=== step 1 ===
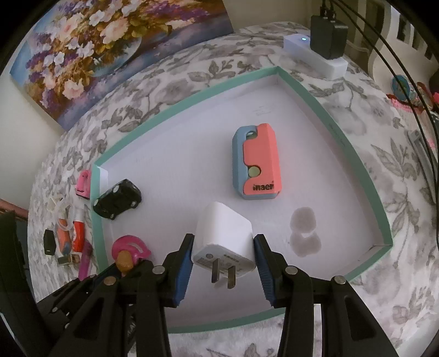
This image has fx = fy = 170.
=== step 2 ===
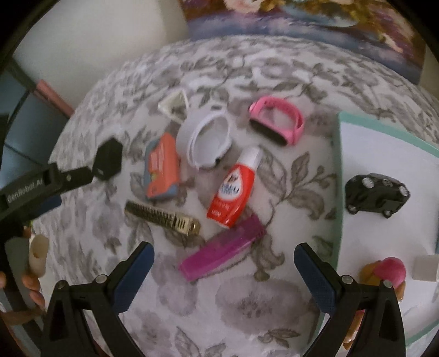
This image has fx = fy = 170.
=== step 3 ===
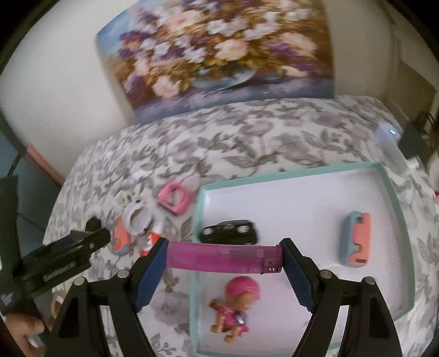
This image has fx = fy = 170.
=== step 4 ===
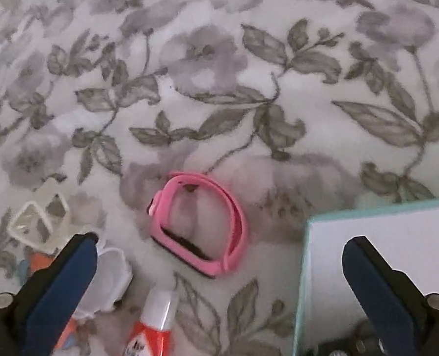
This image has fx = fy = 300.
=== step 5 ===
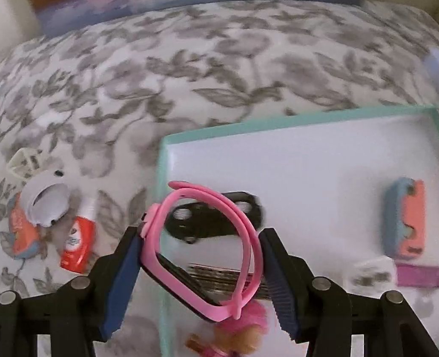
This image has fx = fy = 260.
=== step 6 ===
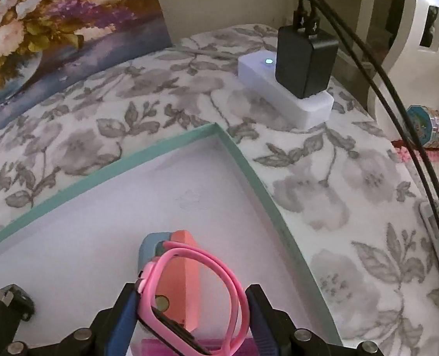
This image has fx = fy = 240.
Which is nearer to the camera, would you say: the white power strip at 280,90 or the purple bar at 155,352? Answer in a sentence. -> Between the white power strip at 280,90 and the purple bar at 155,352, the lens is nearest to the purple bar.
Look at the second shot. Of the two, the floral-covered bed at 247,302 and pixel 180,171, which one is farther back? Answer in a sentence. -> Between the floral-covered bed at 247,302 and pixel 180,171, the one lying at greater depth is pixel 180,171.
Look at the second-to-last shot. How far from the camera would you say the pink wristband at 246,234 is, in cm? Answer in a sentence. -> The depth of the pink wristband at 246,234 is 11.3 cm.
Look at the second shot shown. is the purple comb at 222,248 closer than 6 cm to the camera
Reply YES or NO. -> NO
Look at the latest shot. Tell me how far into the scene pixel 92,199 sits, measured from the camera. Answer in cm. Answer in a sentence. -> Pixel 92,199 is at a depth of 19.3 cm.
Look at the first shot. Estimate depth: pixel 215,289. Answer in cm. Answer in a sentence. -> From the lens, pixel 215,289 is about 14.0 cm away.
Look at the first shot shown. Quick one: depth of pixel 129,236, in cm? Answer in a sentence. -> Seen from the camera, pixel 129,236 lies at a depth of 15.0 cm.
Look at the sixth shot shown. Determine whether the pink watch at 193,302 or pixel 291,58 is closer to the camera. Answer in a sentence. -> When the pink watch at 193,302 and pixel 291,58 are compared by distance to the camera, the closer is the pink watch at 193,302.
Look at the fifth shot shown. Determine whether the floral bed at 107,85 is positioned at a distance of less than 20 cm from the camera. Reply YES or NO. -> NO
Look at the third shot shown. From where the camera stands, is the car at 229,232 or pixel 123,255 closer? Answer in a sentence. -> Of the car at 229,232 and pixel 123,255, the shallower in depth is the car at 229,232.
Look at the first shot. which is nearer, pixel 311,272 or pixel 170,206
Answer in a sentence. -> Weighing pixel 311,272 against pixel 170,206 for camera distance, the nearer is pixel 311,272.
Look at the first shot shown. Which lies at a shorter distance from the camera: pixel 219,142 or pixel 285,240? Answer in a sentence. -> Weighing pixel 219,142 against pixel 285,240 for camera distance, the nearer is pixel 285,240.
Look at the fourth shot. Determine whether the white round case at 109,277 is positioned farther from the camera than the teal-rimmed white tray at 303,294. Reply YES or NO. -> YES
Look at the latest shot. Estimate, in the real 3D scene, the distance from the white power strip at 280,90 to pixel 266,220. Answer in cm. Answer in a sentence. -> The actual distance between the white power strip at 280,90 and pixel 266,220 is close to 13.5 cm.
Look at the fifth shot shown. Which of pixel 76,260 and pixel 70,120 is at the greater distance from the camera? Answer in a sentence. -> In terms of distance to the camera, between pixel 76,260 and pixel 70,120 the larger belongs to pixel 70,120.
